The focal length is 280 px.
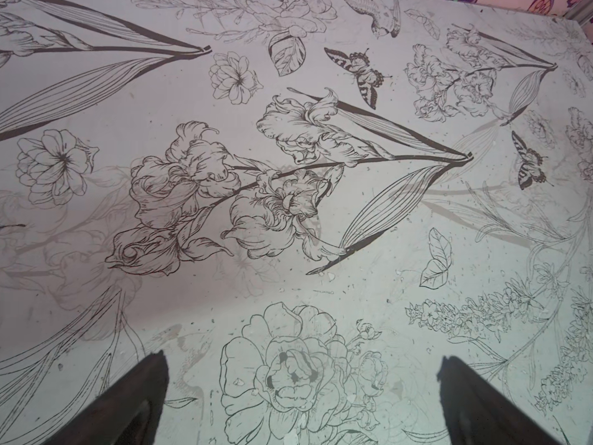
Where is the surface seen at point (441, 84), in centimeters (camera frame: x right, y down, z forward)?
(20.6, -18.4, 38.9)

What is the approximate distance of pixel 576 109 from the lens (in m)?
0.467

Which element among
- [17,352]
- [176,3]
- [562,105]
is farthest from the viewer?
[562,105]

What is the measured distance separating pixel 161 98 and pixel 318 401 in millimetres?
288

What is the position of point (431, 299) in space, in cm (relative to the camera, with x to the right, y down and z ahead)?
(13.4, 7.1, 28.0)

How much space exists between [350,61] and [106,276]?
1.132ft

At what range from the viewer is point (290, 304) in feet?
0.797

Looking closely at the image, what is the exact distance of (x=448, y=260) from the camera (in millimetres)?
300

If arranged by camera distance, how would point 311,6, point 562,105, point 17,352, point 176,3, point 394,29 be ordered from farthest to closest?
1. point 562,105
2. point 394,29
3. point 311,6
4. point 176,3
5. point 17,352

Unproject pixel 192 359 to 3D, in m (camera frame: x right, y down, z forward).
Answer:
(-0.077, 0.094, 0.213)

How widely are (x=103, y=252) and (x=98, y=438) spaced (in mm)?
184

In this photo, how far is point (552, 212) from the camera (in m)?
0.367

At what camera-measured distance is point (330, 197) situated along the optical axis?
28.6 cm

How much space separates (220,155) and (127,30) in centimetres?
15.8

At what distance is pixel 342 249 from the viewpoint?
27.2 centimetres

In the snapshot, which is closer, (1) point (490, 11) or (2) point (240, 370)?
(2) point (240, 370)

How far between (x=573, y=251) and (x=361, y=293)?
31.0cm

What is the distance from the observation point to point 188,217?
0.244 m

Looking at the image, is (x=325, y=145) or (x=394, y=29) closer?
(x=325, y=145)

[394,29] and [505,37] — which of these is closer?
[394,29]

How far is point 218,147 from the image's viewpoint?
0.887 ft

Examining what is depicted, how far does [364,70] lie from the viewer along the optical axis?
1.172 feet

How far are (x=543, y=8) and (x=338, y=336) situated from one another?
78.5 cm
